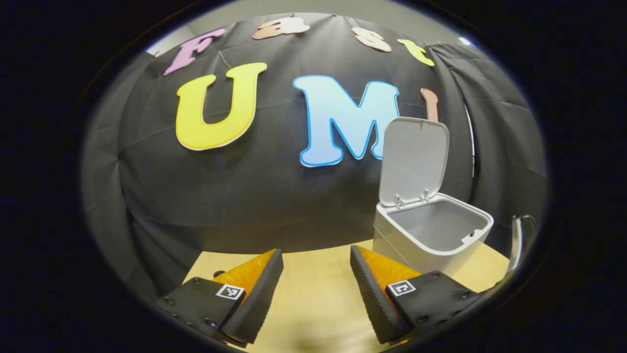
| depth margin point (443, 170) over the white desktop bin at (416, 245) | 5.9 in. |
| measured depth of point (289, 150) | 16.7 in. |
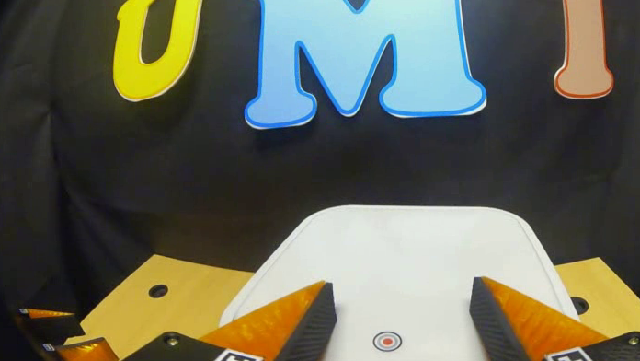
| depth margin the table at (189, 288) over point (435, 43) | 10.6 in. |
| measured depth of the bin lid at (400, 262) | 8.4 in. |
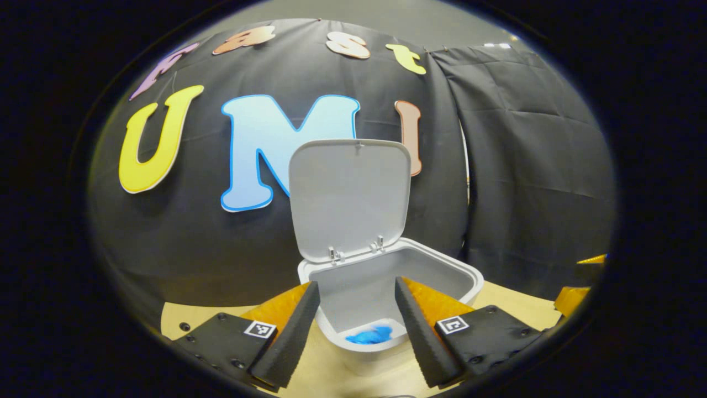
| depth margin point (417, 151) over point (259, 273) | 10.8 in. |
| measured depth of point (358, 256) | 12.2 in. |
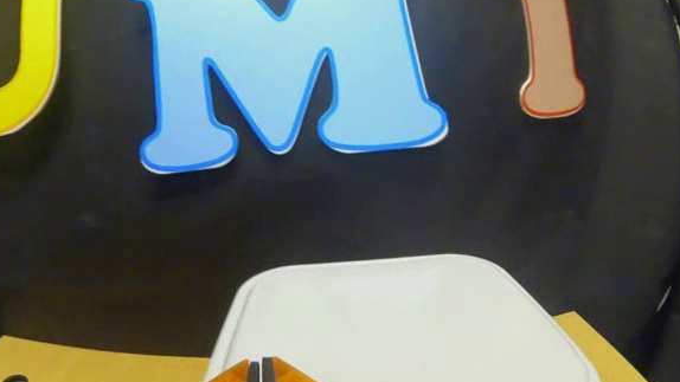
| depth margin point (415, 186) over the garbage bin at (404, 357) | 11.7 in. |
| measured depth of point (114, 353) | 21.3 in. |
